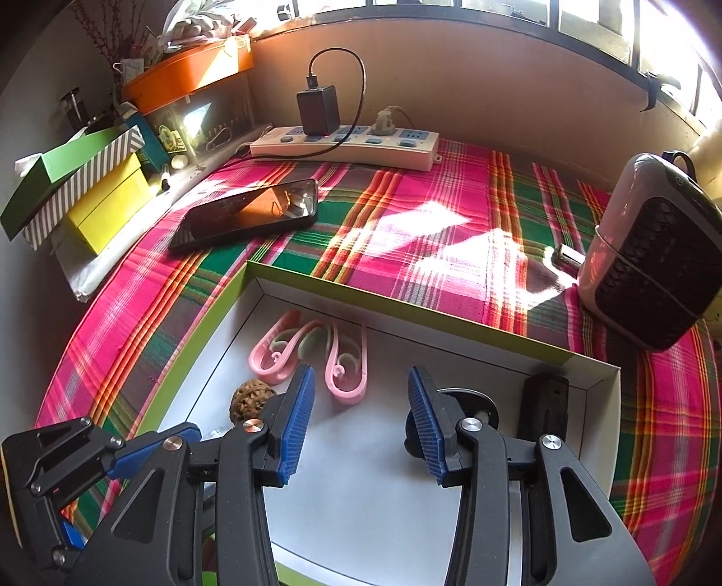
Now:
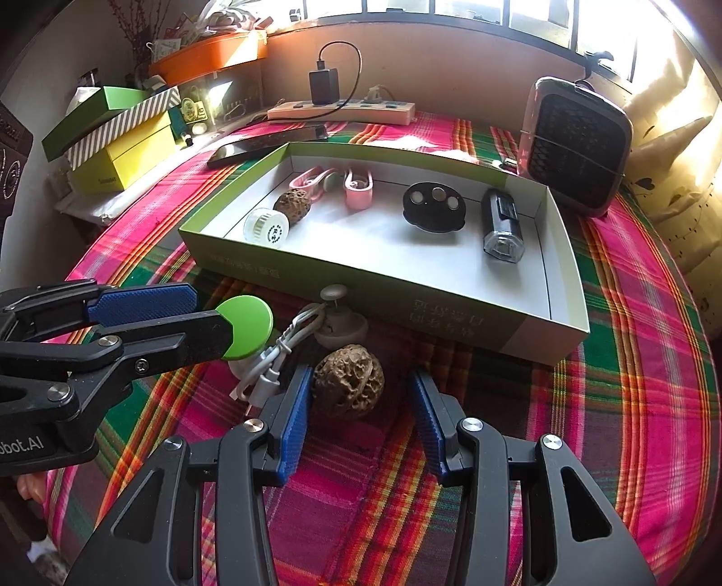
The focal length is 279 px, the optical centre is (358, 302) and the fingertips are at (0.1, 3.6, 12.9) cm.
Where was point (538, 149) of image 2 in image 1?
[617, 274]
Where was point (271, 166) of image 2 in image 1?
[230, 302]
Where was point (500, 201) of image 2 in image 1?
[551, 406]
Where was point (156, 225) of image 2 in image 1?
[118, 352]
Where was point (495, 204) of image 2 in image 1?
[543, 410]
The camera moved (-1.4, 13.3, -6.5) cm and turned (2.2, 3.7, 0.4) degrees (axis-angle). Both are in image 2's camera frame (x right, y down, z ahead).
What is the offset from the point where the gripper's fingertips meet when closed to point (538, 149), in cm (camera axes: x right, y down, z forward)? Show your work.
Same point in image 1: (617, 274)
Lens distortion: too large to triangulate
Depth ≈ 19.9 cm
Right of the camera ≈ 17.5 cm
Down from the camera ≈ -14.9 cm
Offset = (right, down, depth) - fingertips = (17.5, -14.9, 19.9) - (0.1, 3.6, 12.9) = (17.4, -18.5, 7.0) cm
Between the fingers? no
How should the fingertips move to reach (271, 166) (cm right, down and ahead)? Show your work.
Same point in image 1: (230, 302)
Lens distortion: too large to triangulate
Depth ≈ 22.0 cm
Right of the camera ≈ -7.9 cm
Down from the camera ≈ -12.3 cm
Offset = (right, down, depth) - fingertips = (-7.9, -12.3, 22.0) - (0.1, 3.6, 12.9) = (-8.0, -15.9, 9.1) cm
Between the fingers? no
